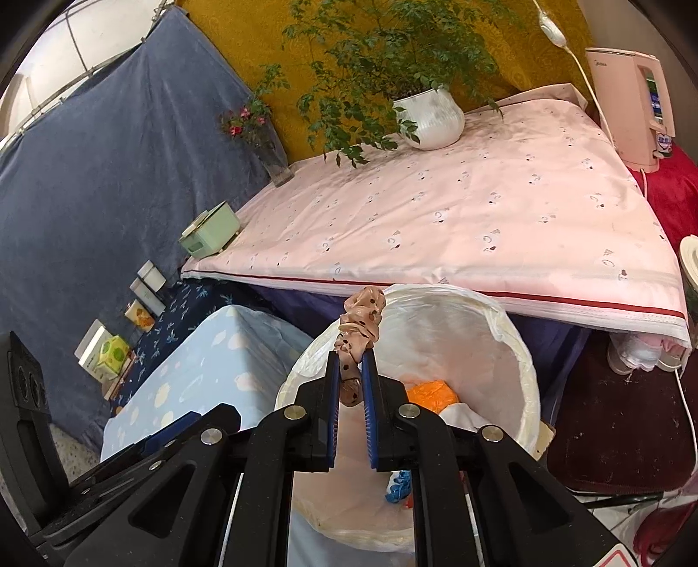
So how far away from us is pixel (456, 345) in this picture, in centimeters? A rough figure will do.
Looks like 30 centimeters.

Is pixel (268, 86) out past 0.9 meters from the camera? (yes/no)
No.

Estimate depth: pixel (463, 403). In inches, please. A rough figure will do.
It's 13 inches away.

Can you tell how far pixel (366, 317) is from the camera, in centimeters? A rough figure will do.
Somewhere near 13 centimeters.

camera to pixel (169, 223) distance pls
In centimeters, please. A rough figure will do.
Estimated at 95 centimeters.

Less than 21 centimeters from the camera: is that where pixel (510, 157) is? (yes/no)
No.

